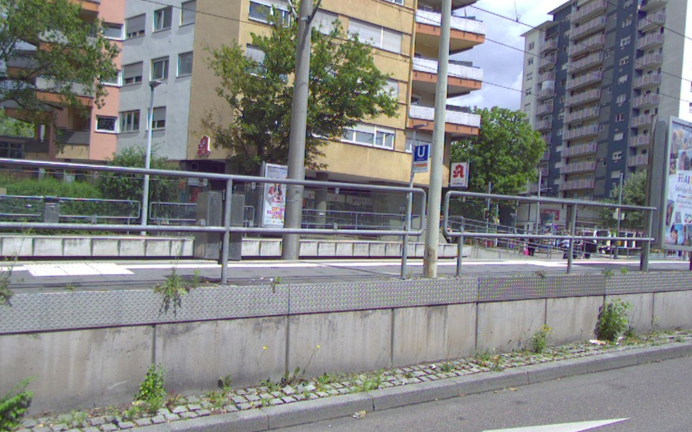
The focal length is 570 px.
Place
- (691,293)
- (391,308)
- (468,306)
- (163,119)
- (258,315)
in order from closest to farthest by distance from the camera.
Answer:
1. (258,315)
2. (391,308)
3. (468,306)
4. (691,293)
5. (163,119)

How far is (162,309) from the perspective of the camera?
428 cm

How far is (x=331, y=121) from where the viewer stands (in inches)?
1066

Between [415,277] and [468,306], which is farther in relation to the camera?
[468,306]

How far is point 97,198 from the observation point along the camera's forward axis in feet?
76.6

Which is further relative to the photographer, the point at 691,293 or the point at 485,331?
the point at 691,293

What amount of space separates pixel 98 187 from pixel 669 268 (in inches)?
833

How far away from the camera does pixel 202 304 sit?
451 centimetres

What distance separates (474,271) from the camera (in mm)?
6834

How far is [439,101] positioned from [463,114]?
1226 inches

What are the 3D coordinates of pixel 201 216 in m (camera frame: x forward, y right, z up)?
(4.55, -1.18, 0.00)

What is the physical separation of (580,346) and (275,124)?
19.4 m

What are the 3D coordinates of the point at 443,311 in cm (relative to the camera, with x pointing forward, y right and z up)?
(614, 101, -97)

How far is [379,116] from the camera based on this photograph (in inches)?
1341

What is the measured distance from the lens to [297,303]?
4.98 metres

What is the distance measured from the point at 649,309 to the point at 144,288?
7.29m

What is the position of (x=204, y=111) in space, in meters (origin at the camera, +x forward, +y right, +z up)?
(29.84, -7.57, 5.35)

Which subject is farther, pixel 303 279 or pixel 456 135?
pixel 456 135

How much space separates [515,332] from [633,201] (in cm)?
295

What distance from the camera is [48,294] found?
381 cm

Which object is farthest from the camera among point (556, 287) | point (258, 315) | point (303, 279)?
point (556, 287)

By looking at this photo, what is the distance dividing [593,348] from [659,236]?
8.75 ft

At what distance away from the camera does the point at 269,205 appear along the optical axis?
56.9ft
